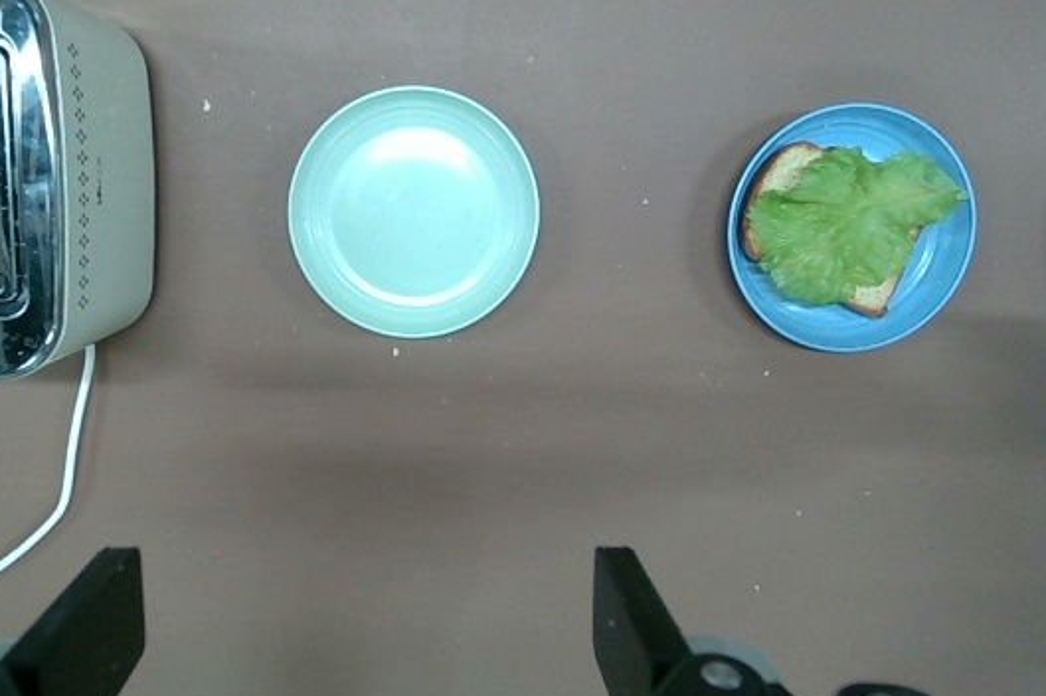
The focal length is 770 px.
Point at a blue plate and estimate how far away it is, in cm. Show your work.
Location: (948, 267)
Edge pixels: (726, 228), (977, 228)
Span in pixels = 977 - 726 = 251 px
Real span: about 19.8 cm
Depth = focal length * real span / span in pixels = 770 * 19.8 / 251 = 60.7 cm
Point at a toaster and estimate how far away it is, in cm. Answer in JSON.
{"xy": [80, 169], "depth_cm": 47.8}
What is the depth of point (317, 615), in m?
0.673
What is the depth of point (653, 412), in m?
0.648
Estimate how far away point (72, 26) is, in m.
0.478
